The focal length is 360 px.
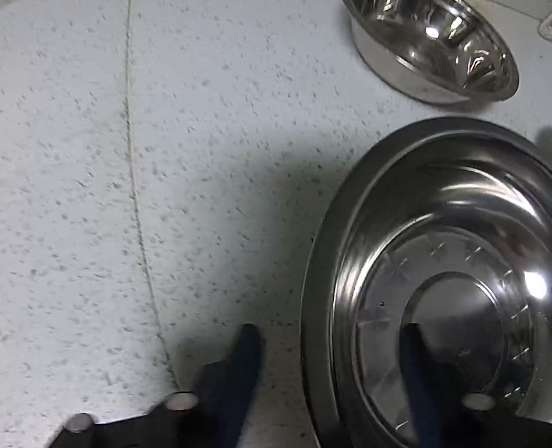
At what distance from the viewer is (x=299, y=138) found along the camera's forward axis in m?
0.174

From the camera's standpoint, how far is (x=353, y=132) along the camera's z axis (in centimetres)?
18.2

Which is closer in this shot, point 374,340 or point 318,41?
point 374,340

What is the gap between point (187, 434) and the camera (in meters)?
0.072

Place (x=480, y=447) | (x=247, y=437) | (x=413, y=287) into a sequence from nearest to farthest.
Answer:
(x=480, y=447), (x=247, y=437), (x=413, y=287)

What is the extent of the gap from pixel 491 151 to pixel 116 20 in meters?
0.225

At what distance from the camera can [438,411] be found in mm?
69

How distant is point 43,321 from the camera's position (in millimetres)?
123

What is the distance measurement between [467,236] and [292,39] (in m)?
0.152

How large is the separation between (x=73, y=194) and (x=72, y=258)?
2.9 centimetres

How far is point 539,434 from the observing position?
56mm

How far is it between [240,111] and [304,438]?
6.04 inches

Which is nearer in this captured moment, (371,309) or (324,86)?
(371,309)

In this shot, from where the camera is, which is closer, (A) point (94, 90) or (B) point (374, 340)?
(B) point (374, 340)

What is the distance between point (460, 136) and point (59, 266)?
179 millimetres

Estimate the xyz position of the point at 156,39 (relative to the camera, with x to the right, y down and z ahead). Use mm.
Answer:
(-73, -108, 181)

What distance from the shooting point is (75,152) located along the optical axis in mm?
150

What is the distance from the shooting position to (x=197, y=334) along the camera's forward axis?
13.4 centimetres

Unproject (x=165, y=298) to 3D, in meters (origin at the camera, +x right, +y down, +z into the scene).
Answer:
(-0.045, 0.029, 0.137)

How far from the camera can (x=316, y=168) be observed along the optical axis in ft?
0.556

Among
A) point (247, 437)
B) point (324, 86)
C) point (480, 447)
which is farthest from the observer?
point (324, 86)

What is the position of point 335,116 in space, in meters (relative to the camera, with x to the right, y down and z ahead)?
(0.031, -0.058, 0.183)

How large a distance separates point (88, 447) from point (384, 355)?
11.5cm
